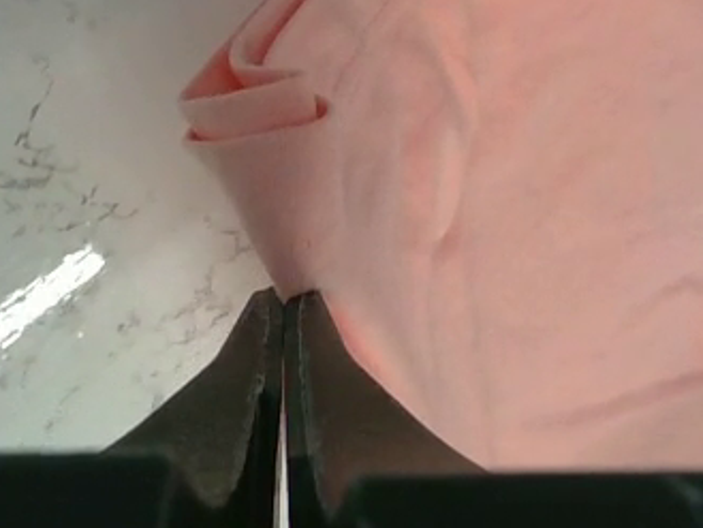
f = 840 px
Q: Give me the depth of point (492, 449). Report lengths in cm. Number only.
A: 37.3
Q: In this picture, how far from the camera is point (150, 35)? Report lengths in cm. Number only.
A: 18.2
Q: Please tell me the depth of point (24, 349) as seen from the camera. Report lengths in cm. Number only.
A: 20.6
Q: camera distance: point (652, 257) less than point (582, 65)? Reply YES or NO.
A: NO
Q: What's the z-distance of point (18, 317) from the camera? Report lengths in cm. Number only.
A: 19.9
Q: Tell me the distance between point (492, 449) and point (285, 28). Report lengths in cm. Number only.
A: 23.7
